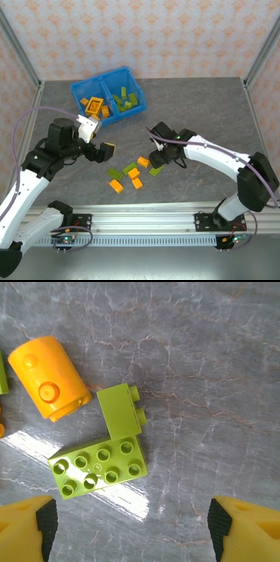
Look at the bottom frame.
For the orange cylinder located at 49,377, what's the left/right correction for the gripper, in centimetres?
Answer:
5.0 centimetres left, more or less.
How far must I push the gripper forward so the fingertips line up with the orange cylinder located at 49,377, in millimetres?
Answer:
66 millimetres more.
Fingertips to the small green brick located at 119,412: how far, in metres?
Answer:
0.059 metres, roughly.
